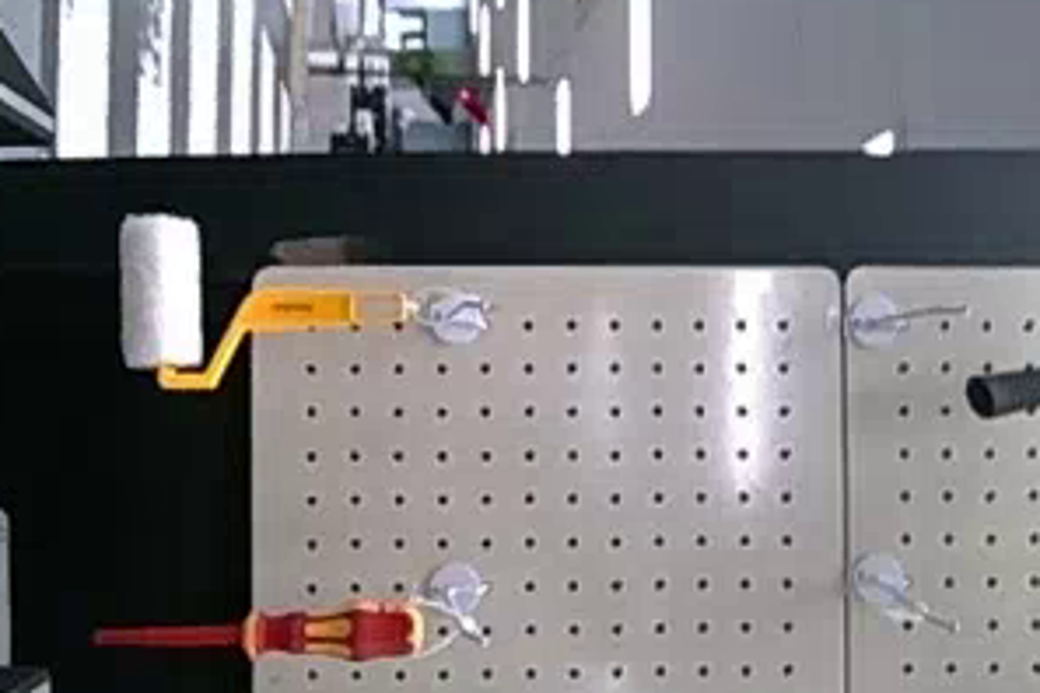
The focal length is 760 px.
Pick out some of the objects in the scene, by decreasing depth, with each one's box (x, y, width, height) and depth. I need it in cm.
- metal pegboard hook: [847, 294, 123, 52]; 50.5 cm
- metal pegboard hook: [410, 287, 80, 59]; 50.3 cm
- metal pegboard hook: [851, 553, 108, 81]; 50.3 cm
- metal pegboard hook: [413, 564, 77, 94]; 49.9 cm
- red screwdriver: [95, 598, 329, 64]; 42.6 cm
- yellow paint roller: [119, 214, 298, 178]; 40.3 cm

